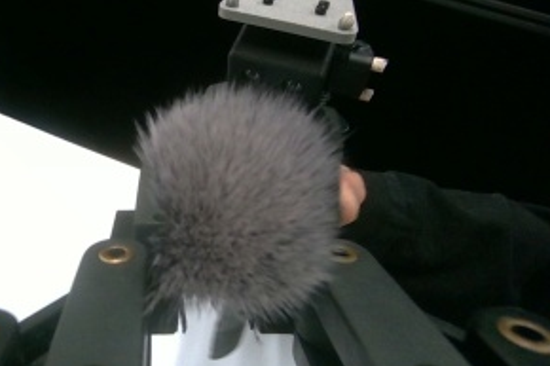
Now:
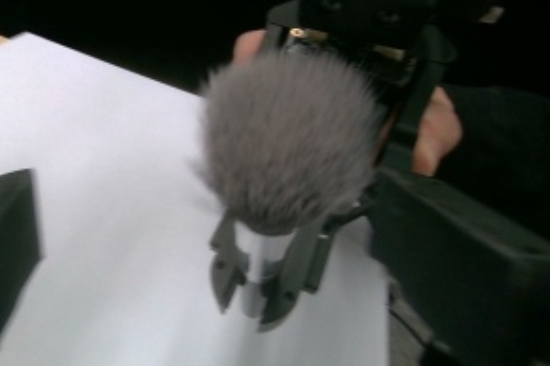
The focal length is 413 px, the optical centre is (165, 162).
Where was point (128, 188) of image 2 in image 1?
[75, 261]
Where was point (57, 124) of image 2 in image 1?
[7, 196]
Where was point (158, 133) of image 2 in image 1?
[107, 207]
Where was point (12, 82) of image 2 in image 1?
out of view
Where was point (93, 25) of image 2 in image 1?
[46, 100]
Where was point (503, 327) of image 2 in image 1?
on the gripper
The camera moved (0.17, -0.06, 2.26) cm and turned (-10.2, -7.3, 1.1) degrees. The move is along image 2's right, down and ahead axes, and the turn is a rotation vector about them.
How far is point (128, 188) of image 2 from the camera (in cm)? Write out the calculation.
Same point in image 1: (75, 261)
Lens distortion: small
Without the rotation = (75, 261) rotated by (10.2, 7.3, -1.1) degrees = (132, 186)
Parallax in x = 132 - 128 = 4 px, too small to triangulate
Depth ≈ 36.0 cm
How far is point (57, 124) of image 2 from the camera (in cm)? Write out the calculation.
Same point in image 1: (7, 196)
Lens distortion: small
Without the rotation = (7, 196) rotated by (10.2, 7.3, -1.1) degrees = (65, 125)
Parallax in x = 65 - 57 = 8 px, too small to triangulate
Depth ≈ 41.5 cm
